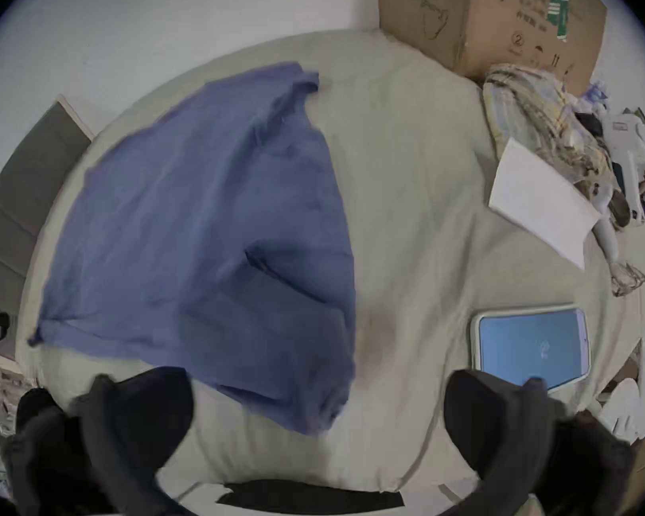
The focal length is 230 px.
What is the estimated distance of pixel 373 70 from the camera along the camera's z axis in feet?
1.076

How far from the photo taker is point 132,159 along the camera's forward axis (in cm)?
33.3

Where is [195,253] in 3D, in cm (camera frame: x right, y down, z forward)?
(-12.8, -0.5, 20.5)

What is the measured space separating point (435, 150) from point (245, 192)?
22.1 cm

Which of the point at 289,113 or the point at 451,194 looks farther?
the point at 289,113

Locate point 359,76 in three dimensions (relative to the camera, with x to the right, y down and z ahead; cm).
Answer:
(6.7, -32.7, 31.8)

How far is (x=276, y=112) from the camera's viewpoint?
272 mm

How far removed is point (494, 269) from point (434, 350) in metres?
0.089

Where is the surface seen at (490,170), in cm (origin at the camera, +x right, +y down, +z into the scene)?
(19.5, -10.3, 20.2)

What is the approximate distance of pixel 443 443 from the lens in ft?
0.362

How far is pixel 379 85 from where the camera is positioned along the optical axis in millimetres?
295

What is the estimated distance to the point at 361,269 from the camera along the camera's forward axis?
0.573 feet

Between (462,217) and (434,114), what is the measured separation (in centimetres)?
18.0

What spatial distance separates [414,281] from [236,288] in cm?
16.1

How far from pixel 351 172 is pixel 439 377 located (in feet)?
0.649

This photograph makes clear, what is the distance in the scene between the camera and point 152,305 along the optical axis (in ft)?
0.684

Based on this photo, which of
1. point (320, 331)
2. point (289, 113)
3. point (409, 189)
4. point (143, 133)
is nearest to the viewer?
point (320, 331)

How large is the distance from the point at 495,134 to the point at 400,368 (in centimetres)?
31.5

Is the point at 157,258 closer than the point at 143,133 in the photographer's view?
Yes

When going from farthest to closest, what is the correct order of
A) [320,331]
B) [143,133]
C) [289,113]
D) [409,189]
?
[143,133], [289,113], [409,189], [320,331]

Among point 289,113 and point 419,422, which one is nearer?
point 419,422

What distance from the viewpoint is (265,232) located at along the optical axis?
0.726 feet

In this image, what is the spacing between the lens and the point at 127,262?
0.231 m
